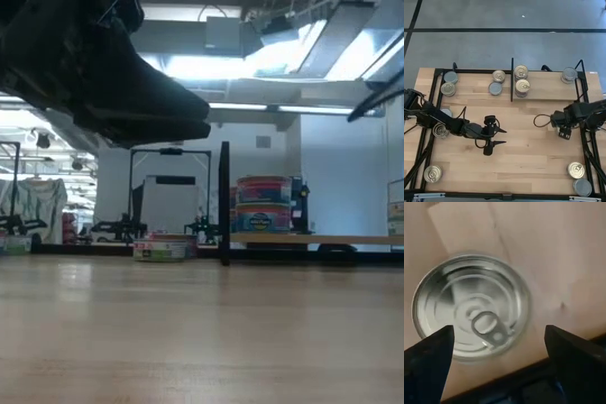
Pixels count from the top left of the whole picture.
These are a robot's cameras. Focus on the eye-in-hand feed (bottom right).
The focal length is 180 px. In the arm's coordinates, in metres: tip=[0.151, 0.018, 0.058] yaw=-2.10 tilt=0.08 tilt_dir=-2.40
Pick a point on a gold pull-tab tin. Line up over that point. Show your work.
Gold pull-tab tin: pixel (471, 306)
Where the gripper would land: (491, 298)
Gap right in the image ≈ -0.018 m
Gap up in the image ≈ -0.006 m
Image right, in the arm's axes = (cos(yaw), sin(yaw)) = (cos(-2.10), sin(-2.10)) = (-0.505, -0.863)
Image up, in the arm's axes = (-sin(yaw), cos(yaw)) = (0.863, -0.505)
Move = gap right × image right + gap up × image up = -0.018 × (-0.505, -0.863) + (-0.006) × (0.863, -0.505) = (0.004, 0.019) m
New position = tip + move = (0.151, 0.018) + (0.004, 0.019) = (0.155, 0.037) m
Length of the move = √(0.004² + 0.019²) = 0.019 m
Lined up before the move (within 0.02 m)? 0.019 < 0.02, so yes
